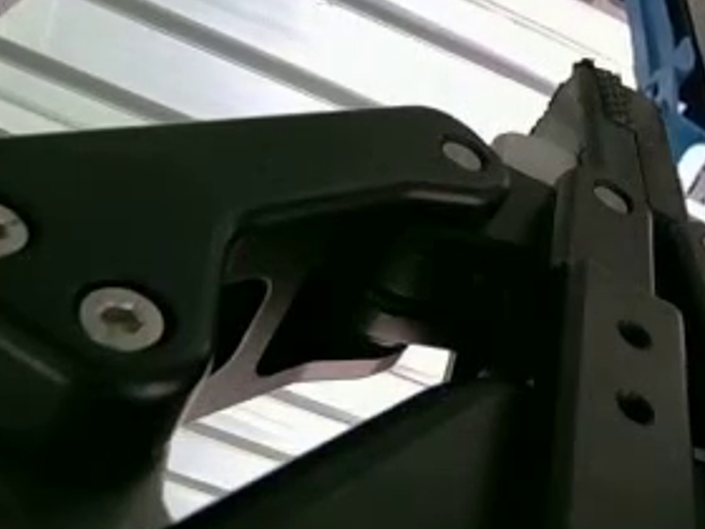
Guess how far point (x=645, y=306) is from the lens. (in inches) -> 3.8 inches.
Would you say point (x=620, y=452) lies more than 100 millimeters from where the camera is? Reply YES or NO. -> NO.
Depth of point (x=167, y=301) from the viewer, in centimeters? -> 8.0 centimeters.
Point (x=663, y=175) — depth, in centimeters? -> 12.9 centimeters.
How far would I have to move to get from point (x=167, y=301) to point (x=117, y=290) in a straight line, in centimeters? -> 0.4 centimeters.
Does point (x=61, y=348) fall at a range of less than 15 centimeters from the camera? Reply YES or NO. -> YES.
